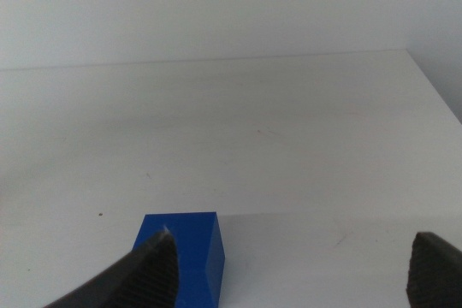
1. Operator question: is the blue cube at [192, 248] on the right of the gripper? True or false?
false
2. Along the approach direction, how far is the blue cube at [192, 248] past the fingertips? Tell me briefly.
0.117 meters more.
